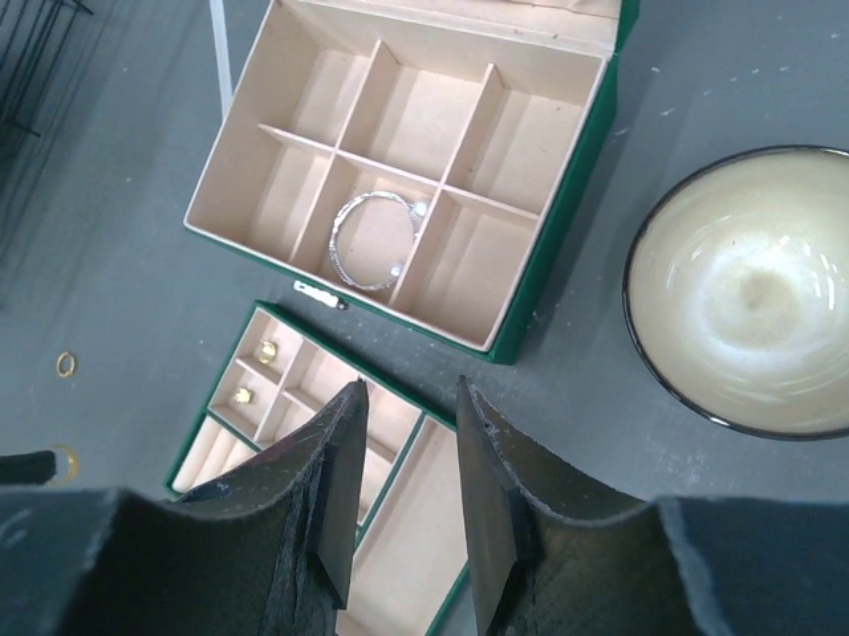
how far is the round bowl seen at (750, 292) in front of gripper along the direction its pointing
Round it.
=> 11 centimetres.
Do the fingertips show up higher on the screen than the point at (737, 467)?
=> Yes.
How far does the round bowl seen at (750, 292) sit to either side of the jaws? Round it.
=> 18 centimetres to the right.
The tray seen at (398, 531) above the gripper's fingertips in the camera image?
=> No.
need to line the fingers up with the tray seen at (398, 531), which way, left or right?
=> Left.
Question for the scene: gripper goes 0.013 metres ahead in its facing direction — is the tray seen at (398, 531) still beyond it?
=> Yes.
